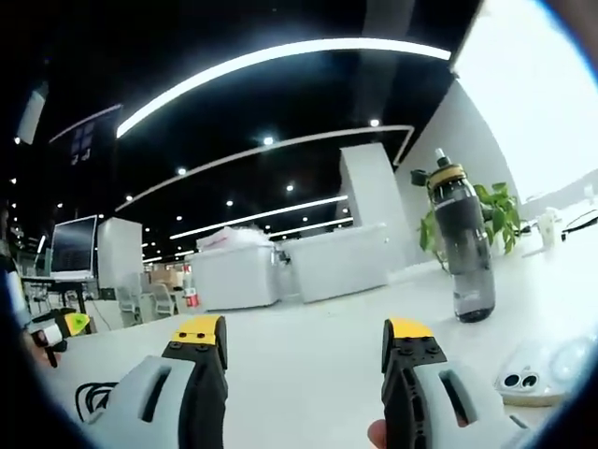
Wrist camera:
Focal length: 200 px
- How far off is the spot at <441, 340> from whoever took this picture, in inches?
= 7
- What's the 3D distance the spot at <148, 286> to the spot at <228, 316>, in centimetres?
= 357
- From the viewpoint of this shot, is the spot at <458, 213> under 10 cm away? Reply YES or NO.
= NO
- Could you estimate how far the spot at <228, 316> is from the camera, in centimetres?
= 63
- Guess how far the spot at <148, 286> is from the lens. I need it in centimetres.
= 271
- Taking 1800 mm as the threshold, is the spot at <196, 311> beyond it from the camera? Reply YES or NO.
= NO
